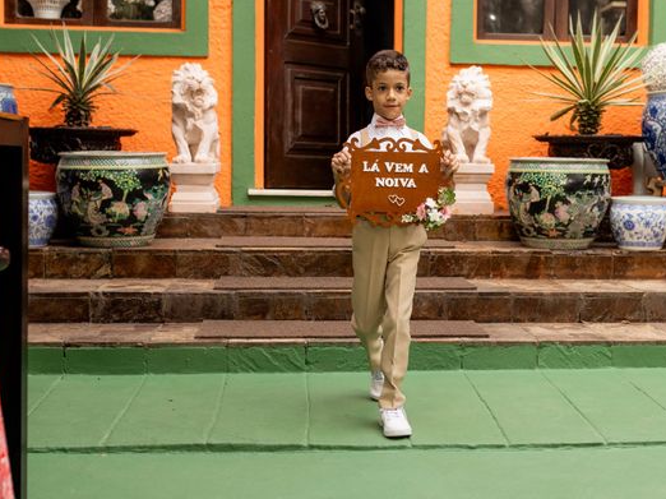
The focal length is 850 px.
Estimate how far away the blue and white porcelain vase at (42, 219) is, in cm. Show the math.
Endpoints: (42, 191), (42, 247)
Real size ≈ 32.6 cm
Size in pixels = 247 − 191 = 56 px
Distance = focal length × real size / size in pixels = 850 × 32.6 / 56 = 494.8 cm
